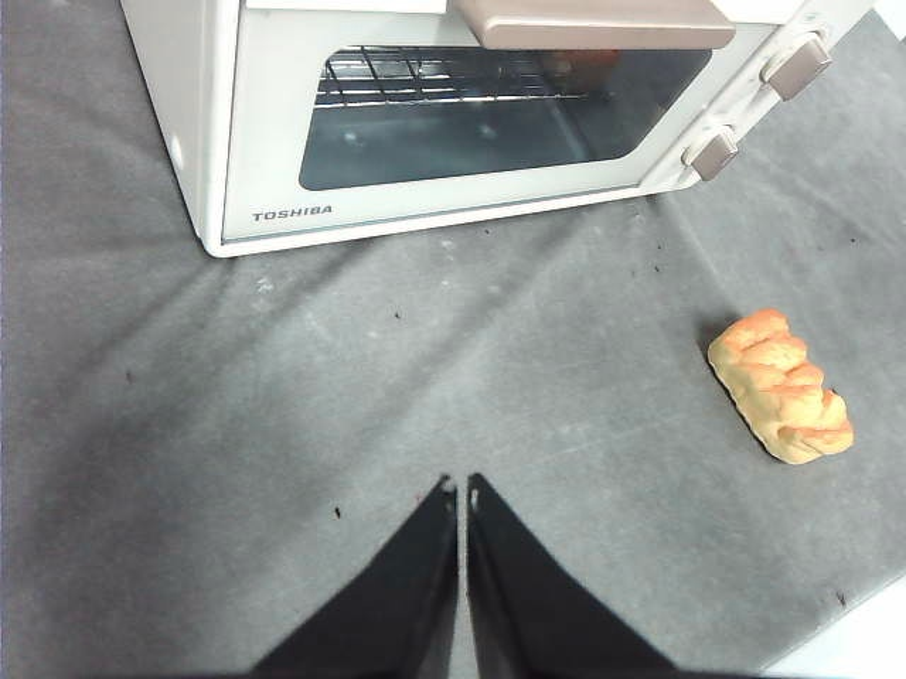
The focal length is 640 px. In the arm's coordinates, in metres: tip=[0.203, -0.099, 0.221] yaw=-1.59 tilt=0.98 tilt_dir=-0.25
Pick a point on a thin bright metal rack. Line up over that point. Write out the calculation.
Thin bright metal rack: at (446, 78)
Spot straight below the gripper: (326, 631)
Error right in the picture ≈ 0.038 m
Error up in the picture ≈ 0.360 m
Picture right, in the arm's axes = (cos(yaw), sin(yaw)) = (cos(-1.59), sin(-1.59)) = (-0.019, -1.000)
Picture up, in the arm's axes = (-sin(yaw), cos(yaw)) = (1.000, -0.019)
Move = error right × picture right + error up × picture up = 0.038 × (-0.019, -1.000) + 0.360 × (1.000, -0.019) = (0.359, -0.045) m
Goal = tip + move = (0.203, -0.099) + (0.359, -0.045) = (0.562, -0.144) m
Distance to move = √(0.359² + (-0.045)²) = 0.362 m
Already lined up (within 0.02 m)? 0.362 ≥ 0.02, so no
